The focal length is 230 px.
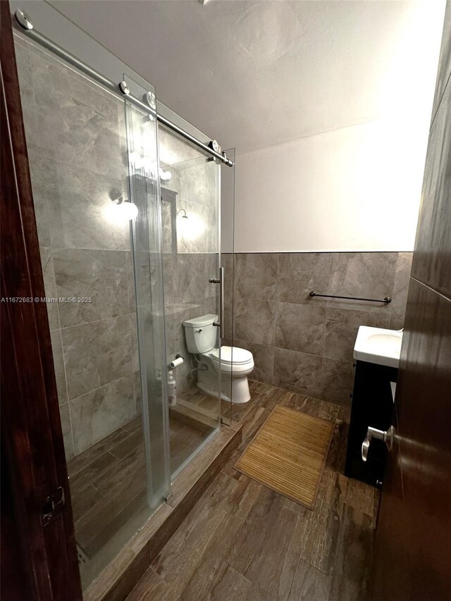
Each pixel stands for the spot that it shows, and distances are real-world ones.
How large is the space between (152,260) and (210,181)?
1.19 metres

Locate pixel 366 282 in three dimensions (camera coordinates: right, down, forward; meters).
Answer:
(1.24, -0.16, 2.05)

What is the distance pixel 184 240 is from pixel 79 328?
3.47 ft

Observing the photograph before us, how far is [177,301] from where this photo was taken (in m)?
2.00

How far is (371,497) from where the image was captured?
4.65ft

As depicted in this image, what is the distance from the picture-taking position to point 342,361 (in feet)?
7.28

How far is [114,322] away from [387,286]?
2.18m

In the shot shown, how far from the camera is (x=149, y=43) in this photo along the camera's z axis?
1.29 metres

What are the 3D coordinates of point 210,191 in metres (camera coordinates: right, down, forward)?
(-0.13, -0.97, 2.08)

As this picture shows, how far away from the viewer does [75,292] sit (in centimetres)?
139

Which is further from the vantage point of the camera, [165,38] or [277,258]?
[277,258]

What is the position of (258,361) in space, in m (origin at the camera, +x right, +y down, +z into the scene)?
(0.39, 0.71, 2.71)

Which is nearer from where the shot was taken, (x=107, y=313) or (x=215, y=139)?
(x=107, y=313)

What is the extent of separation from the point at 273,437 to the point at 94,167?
231 centimetres

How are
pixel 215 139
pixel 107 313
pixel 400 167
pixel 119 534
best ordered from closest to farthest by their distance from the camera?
1. pixel 119 534
2. pixel 107 313
3. pixel 400 167
4. pixel 215 139

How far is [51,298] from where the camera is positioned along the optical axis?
129 cm

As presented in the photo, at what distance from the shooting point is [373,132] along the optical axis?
1901mm

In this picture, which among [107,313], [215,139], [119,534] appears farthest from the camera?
[215,139]

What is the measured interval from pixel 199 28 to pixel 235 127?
0.88 metres

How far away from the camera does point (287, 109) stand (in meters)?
1.80

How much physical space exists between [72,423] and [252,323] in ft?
6.06

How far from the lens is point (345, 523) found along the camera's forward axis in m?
1.29

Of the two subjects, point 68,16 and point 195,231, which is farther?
point 195,231
